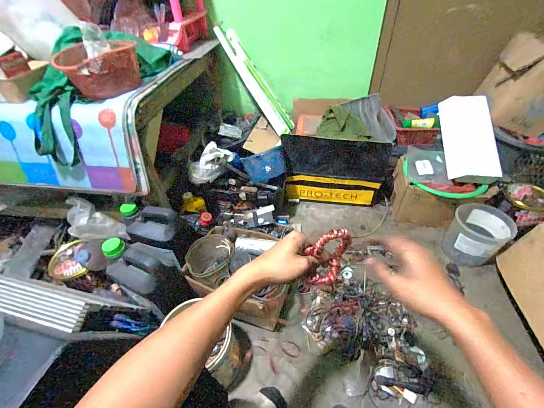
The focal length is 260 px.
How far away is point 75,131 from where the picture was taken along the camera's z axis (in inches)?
25.70

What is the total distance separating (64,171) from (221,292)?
0.652m

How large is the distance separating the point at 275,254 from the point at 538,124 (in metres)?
1.169

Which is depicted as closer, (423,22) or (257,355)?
(257,355)

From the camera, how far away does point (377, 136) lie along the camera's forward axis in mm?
1042

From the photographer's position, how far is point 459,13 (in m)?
0.994

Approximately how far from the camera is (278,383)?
27.24 inches

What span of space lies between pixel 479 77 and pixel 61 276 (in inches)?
67.74

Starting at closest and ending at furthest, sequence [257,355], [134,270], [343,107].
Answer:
[134,270] < [257,355] < [343,107]

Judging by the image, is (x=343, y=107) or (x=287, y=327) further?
(x=343, y=107)

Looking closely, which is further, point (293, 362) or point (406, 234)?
point (406, 234)

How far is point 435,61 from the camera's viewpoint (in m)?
1.109

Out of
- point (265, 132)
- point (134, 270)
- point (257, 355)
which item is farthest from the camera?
point (265, 132)

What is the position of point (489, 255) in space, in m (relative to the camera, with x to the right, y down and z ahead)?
(0.714, 0.170, 0.848)

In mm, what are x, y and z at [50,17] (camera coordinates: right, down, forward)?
(-651, -549, 760)

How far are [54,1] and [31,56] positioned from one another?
192 millimetres

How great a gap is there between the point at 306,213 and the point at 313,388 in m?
0.648

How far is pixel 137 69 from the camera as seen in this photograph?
28.15 inches

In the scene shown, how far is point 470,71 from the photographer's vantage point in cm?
108.0

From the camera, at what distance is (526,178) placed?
3.187 feet

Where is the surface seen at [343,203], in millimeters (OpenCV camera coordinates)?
(324, -2, 1179)

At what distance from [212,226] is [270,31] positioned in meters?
0.931

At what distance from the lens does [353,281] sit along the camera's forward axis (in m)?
0.881
